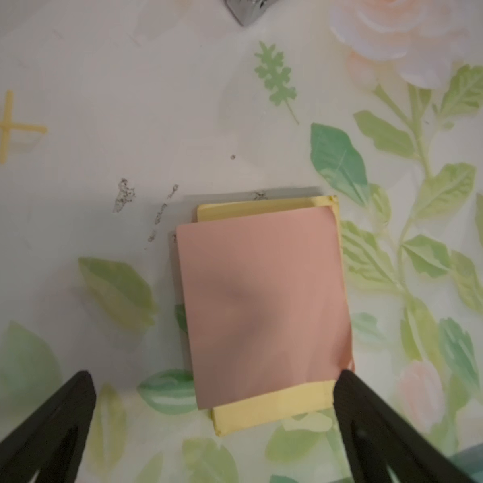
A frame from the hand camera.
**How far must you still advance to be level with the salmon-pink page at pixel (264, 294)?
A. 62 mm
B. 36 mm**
B

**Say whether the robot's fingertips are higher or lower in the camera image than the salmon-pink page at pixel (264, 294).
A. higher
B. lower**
B

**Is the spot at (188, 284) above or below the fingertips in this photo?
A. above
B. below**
A

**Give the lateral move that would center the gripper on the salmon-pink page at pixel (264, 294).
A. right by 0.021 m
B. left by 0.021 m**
A

